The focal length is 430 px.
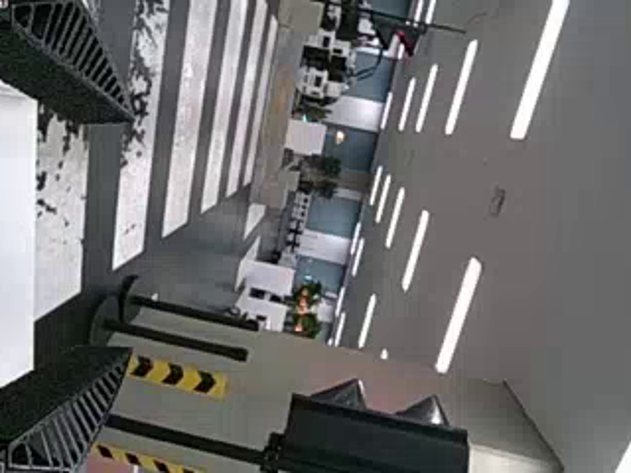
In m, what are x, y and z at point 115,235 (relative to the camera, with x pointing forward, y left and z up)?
(2.392, 1.158, 0.006)

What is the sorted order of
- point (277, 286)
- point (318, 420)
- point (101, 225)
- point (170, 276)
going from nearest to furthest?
point (318, 420) → point (101, 225) → point (170, 276) → point (277, 286)

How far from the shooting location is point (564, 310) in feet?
8.780

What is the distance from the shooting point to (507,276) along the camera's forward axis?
349.5 cm

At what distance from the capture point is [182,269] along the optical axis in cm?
383.0

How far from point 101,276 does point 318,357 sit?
1.505 m

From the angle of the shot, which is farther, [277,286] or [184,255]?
[277,286]

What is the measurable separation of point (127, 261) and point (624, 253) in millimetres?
2789

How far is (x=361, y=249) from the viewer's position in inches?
489.42

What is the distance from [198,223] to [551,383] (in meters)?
3.061

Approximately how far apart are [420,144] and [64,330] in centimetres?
704.2

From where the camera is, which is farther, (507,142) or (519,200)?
(507,142)

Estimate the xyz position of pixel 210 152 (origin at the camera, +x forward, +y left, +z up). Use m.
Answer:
(3.921, 0.987, 0.781)

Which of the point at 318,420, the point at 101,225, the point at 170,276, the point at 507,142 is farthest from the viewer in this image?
the point at 507,142

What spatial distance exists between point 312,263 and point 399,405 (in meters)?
12.454

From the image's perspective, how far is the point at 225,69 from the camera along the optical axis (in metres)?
3.817

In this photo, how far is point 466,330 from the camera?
405.7cm

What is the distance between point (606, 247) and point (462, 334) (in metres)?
1.919

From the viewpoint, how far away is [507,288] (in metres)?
3.451

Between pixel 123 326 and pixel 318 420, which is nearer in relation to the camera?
pixel 318 420

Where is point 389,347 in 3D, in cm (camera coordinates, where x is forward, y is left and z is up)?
(685.7, -115.2, -176.4)

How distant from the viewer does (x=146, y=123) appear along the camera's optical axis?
2487 millimetres

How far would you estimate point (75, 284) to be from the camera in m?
2.068
